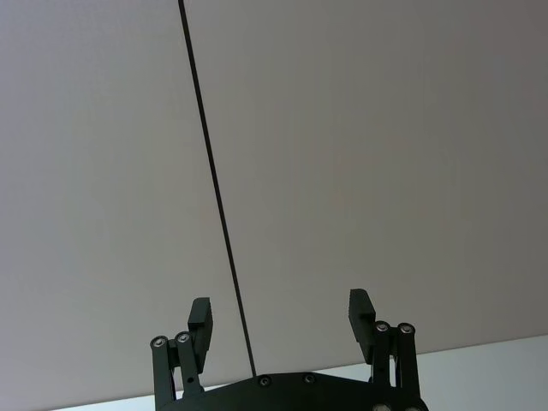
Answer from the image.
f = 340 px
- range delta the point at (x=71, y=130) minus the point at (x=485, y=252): -4 centimetres
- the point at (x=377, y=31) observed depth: 27 centimetres
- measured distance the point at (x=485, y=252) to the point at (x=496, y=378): 17 centimetres
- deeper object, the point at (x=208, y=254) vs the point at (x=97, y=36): the point at (x=208, y=254)
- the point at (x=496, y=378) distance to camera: 39 centimetres
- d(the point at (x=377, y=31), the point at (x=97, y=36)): 22 centimetres
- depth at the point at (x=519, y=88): 28 centimetres
